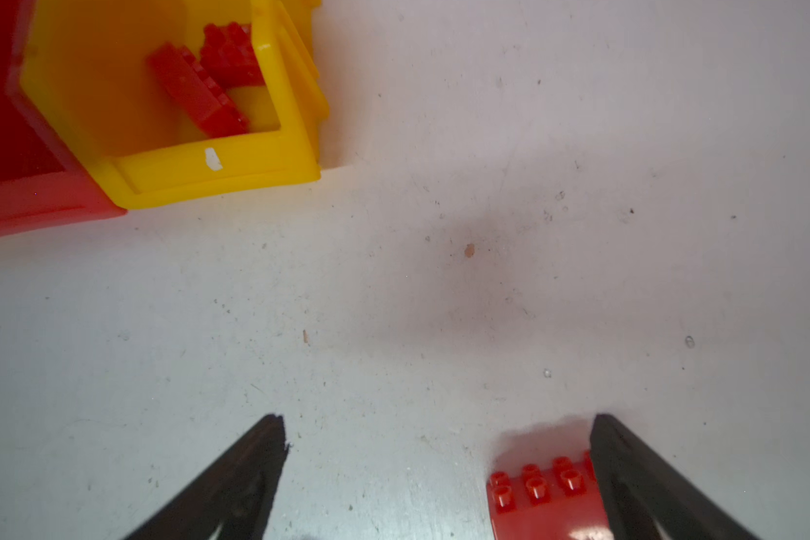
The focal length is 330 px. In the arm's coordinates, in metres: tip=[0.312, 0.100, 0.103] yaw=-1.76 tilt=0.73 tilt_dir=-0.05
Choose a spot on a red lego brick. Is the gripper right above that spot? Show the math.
Red lego brick: pixel (187, 81)
Going straight down, the gripper lands at: (450, 385)
Gap right in the picture ≈ -0.156 m
Gap up in the picture ≈ 0.167 m
Picture right, in the arm's axes = (cos(yaw), sin(yaw)) = (cos(-1.76), sin(-1.76)) = (-0.188, -0.982)
Picture up, in the arm's axes = (-sin(yaw), cos(yaw)) = (0.982, -0.188)
Move = gap right * picture right + gap up * picture up = -0.156 * (-0.188, -0.982) + 0.167 * (0.982, -0.188) = (0.193, 0.122) m
New position = tip + move = (0.312, 0.100) + (0.193, 0.122) = (0.505, 0.222) m
Length of the move = sqrt(0.193^2 + 0.122^2) = 0.228 m
Lined up (within 0.02 m)? 0.228 >= 0.02, so no
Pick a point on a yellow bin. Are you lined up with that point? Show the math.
Yellow bin: pixel (115, 6)
Going straight down, the gripper lands at: (450, 385)
Gap right in the picture ≈ -0.195 m
Gap up in the picture ≈ 0.207 m
Picture right, in the arm's axes = (cos(yaw), sin(yaw)) = (cos(-1.76), sin(-1.76)) = (-0.188, -0.982)
Picture up, in the arm's axes = (-sin(yaw), cos(yaw)) = (0.982, -0.188)
Move = gap right * picture right + gap up * picture up = -0.195 * (-0.188, -0.982) + 0.207 * (0.982, -0.188) = (0.240, 0.153) m
New position = tip + move = (0.312, 0.100) + (0.240, 0.153) = (0.552, 0.253) m
Length of the move = sqrt(0.240^2 + 0.153^2) = 0.285 m
Lined up (within 0.02 m)? 0.285 >= 0.02, so no
